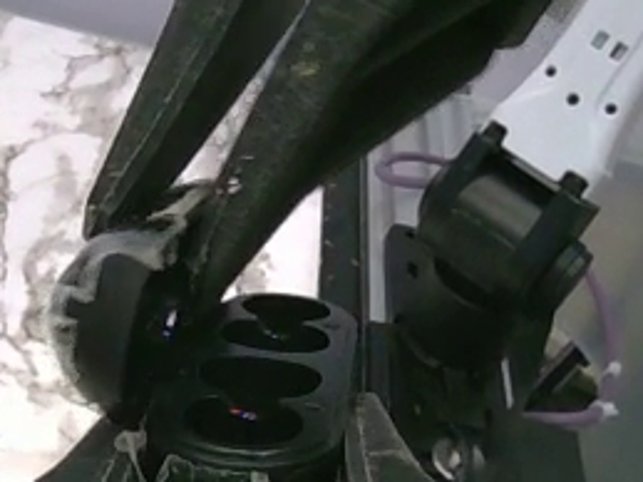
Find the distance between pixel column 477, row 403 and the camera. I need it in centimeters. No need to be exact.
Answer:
I'd estimate 56cm.
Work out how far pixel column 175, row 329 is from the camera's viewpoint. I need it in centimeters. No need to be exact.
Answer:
Looks like 13cm.
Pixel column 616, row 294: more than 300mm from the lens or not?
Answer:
Yes.
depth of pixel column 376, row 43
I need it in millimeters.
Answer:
127mm or so.
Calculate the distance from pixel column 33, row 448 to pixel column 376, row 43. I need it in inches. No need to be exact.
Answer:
It comes to 15in.
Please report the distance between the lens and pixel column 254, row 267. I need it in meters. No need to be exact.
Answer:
Depth: 0.60m.
